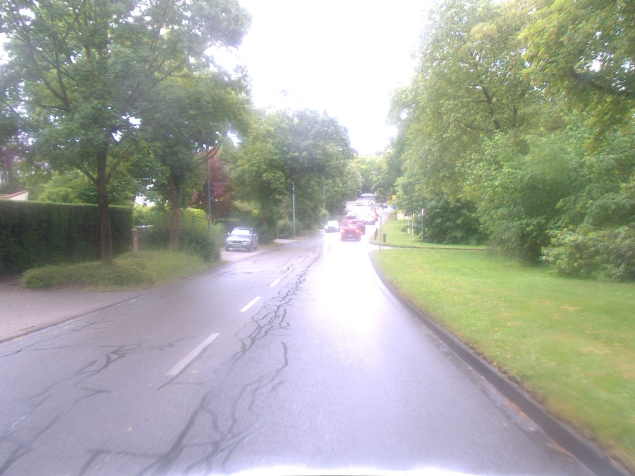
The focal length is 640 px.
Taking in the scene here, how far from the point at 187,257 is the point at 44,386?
1927 cm

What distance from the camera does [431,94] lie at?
3482 cm

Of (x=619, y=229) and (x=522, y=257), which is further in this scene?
(x=522, y=257)

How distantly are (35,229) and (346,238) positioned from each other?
39286 mm

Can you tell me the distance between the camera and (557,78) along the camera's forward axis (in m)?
16.3

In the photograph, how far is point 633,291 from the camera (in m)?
13.8

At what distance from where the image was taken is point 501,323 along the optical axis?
31.8 feet

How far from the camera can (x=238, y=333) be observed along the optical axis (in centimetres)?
1031

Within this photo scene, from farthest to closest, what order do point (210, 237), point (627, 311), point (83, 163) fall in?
point (210, 237) → point (83, 163) → point (627, 311)

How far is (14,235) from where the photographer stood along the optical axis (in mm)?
21461

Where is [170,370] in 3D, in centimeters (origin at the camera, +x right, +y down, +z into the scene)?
(-171, 147, 751)

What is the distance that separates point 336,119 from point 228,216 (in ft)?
36.9

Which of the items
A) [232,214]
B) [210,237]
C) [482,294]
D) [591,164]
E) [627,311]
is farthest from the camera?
[232,214]

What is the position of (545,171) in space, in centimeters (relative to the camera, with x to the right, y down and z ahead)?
(803, -222, 2235)

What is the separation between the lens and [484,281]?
57.9 ft

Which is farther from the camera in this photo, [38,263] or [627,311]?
[38,263]

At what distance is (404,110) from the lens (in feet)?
150

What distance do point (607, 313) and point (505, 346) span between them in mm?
3464

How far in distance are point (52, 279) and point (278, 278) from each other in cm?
720

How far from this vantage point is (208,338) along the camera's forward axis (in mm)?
9668

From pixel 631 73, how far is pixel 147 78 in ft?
39.1

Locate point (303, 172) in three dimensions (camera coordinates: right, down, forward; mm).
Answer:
(-1050, -4810, 49122)
